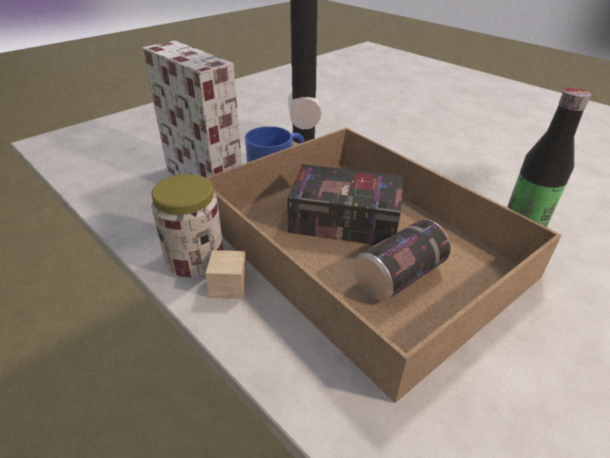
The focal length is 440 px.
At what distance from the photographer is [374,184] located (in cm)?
65.9

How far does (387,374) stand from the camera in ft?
1.45

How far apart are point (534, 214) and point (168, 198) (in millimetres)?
485

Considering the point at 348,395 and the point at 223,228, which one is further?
the point at 223,228

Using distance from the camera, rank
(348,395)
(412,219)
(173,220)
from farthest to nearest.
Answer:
(412,219), (173,220), (348,395)

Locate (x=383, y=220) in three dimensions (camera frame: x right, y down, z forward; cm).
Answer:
(11.1, -1.1, 61.8)

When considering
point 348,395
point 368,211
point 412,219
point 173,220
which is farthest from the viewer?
point 412,219

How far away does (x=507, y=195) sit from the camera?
766 mm

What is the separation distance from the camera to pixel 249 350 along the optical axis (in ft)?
1.64

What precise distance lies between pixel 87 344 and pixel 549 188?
143.7cm

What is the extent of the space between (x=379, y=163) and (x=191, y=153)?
31.8cm

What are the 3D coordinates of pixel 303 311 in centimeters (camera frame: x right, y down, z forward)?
(-0.2, 10.1, 54.0)

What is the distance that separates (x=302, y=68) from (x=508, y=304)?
1.612 feet

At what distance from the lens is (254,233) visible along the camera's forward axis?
567 millimetres

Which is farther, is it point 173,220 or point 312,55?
point 312,55

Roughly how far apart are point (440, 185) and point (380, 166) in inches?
4.93

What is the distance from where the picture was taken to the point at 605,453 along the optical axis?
0.41m

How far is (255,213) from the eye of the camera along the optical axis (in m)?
0.71

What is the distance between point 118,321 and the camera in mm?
1533

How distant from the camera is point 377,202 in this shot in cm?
62.0

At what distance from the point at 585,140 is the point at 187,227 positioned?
873 millimetres

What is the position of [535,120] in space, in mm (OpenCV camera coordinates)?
(537, -251, 1017)
